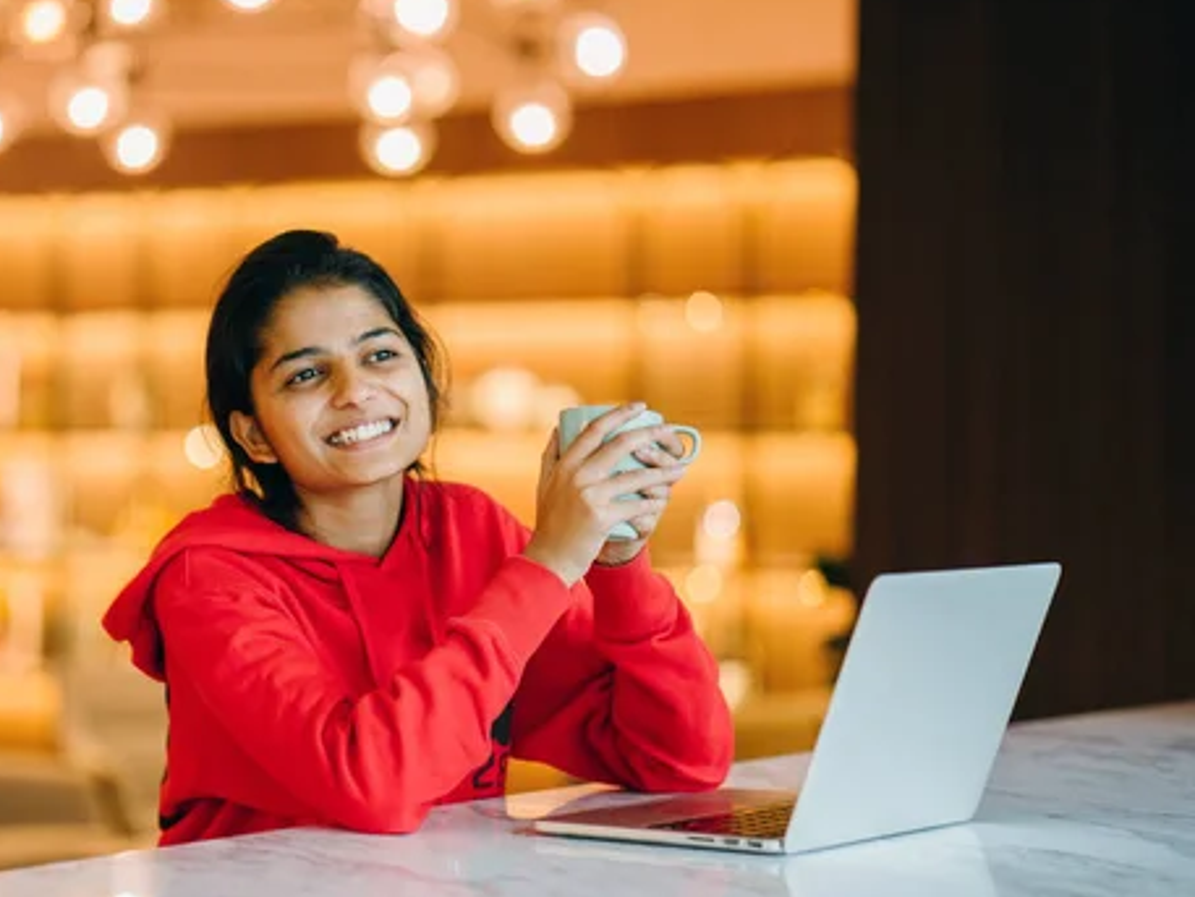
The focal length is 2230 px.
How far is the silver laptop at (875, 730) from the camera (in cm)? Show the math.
Endpoints: (534, 829), (1060, 566)
Actual size ≈ 42.6 cm
Apparent size = √((1060 − 534)² + (829 − 566)²) = 588 px
Distance = focal length × actual size / apparent size = 2230 × 42.6 / 588 = 161.6 cm
